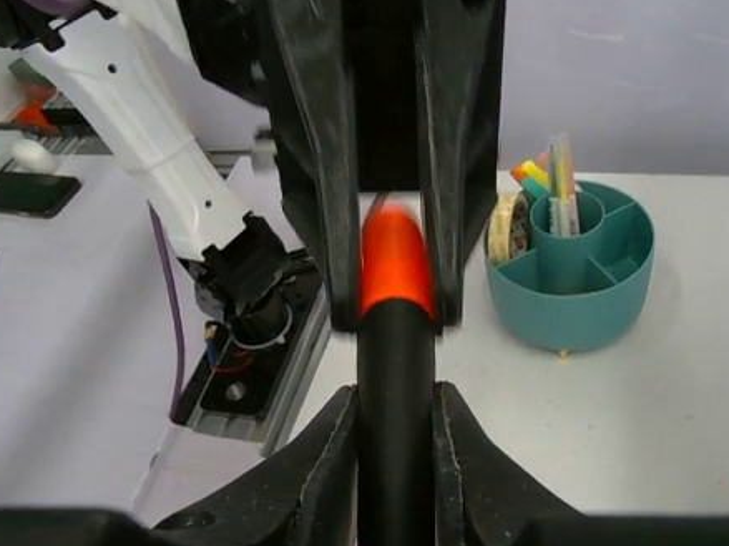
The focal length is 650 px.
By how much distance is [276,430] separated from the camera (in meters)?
0.609

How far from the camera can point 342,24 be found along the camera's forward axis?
0.519 ft

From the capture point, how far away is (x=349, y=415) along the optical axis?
12.0 cm

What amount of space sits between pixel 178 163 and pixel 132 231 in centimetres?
38.5

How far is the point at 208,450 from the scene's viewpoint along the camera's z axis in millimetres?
611

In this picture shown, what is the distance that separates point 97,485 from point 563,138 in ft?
1.726

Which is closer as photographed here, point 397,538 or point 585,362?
point 397,538

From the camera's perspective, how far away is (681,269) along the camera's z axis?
62.4 cm

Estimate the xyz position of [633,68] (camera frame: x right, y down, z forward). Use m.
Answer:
(0.294, -0.223, 0.700)

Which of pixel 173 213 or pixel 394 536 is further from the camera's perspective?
pixel 173 213

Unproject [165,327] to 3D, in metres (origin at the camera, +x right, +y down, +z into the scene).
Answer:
(-0.219, 0.062, 0.741)

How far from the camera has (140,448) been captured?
2.079 ft

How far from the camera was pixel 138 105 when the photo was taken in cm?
50.5

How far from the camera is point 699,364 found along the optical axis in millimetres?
545

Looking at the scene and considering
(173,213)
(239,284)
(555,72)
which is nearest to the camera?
(173,213)

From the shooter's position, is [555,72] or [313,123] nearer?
[313,123]

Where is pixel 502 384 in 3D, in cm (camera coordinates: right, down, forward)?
(12.6, 10.2, 58.1)

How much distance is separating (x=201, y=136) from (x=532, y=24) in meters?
0.486

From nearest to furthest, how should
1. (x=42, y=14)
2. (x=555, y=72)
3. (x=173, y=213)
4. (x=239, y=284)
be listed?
(x=42, y=14) → (x=173, y=213) → (x=239, y=284) → (x=555, y=72)

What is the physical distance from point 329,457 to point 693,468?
1.591 ft

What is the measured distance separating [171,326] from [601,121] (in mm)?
547

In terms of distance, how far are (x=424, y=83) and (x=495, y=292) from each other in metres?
0.435

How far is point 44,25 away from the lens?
45.5cm
